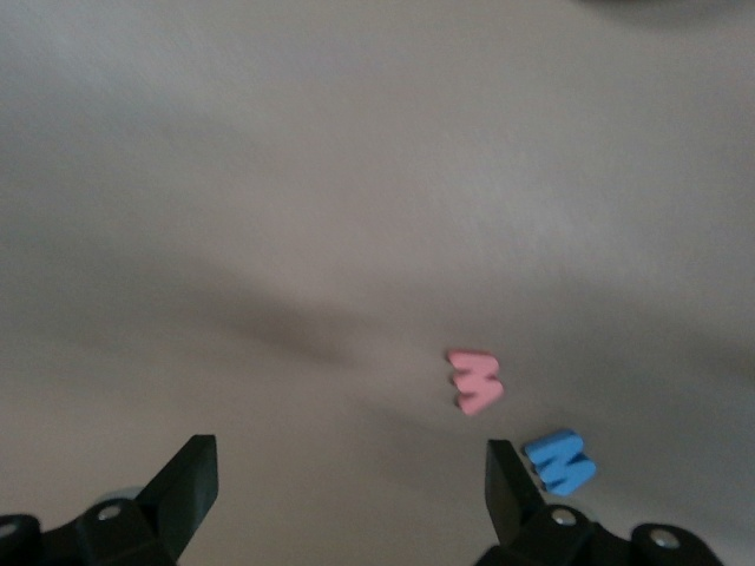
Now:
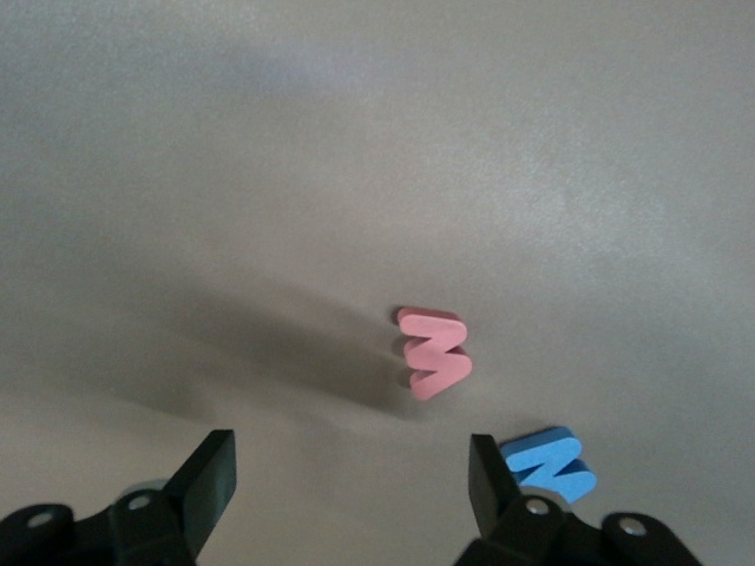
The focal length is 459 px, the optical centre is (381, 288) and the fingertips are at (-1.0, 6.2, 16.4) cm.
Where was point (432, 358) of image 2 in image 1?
[473, 384]
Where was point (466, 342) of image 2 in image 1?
[498, 372]
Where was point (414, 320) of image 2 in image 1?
[459, 357]
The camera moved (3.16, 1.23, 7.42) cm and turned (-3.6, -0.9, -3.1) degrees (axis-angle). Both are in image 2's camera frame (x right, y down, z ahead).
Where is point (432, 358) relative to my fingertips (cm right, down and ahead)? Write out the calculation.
Same point in image 1: (473, 384)
Lens distortion: small
Without the rotation = (473, 384) rotated by (3.6, 0.9, 3.1) degrees = (475, 359)
Parallax in x = 475 − 432 = 43 px
Pixels from centre = 475 − 381 = 94 px
Depth = (focal length × move right − pixels from centre × move ahead) ÷ parallax = (459 × 3.16 − 94 × 7.42) ÷ 43 = (1450.44 − 697.48) ÷ 43 = 752.96 ÷ 43 = 17.5 cm
Right of the camera = (x − centre x) × depth ÷ focal length = (432 − 381) × 17.5 ÷ 459 = 1.9 cm
Down from the camera = (y − centre y) × depth ÷ focal length = (358 − 288) × 17.5 ÷ 459 = 2.7 cm
Offset = (right, down, depth) − fingertips = (1.9, 2.7, 17.5) − (-1.0, 6.2, 16.4) = (2.9, -3.5, 1.1) cm
Between the fingers? no
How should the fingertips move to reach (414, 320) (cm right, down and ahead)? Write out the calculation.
Same point in image 1: (459, 357)
Lens distortion: small
Without the rotation = (459, 357) rotated by (3.6, 0.9, 3.1) degrees = (463, 332)
Parallax in x = 463 − 414 = 49 px
Pixels from centre = 463 − 381 = 82 px
Depth = (focal length × move right − pixels from centre × move ahead) ÷ parallax = (459 × 3.16 − 82 × 7.42) ÷ 49 = (1450.44 − 608.44) ÷ 49 = 842 ÷ 49 = 17.2 cm
Right of the camera = (x − centre x) × depth ÷ focal length = (414 − 381) × 17.2 ÷ 459 = 1.2 cm
Down from the camera = (y − centre y) × depth ÷ focal length = (320 − 288) × 17.2 ÷ 459 = 1.2 cm
Offset = (right, down, depth) − fingertips = (1.2, 1.2, 17.2) − (-1.0, 6.2, 16.4) = (2.2, -5.0, 0.8) cm
Between the fingers? no
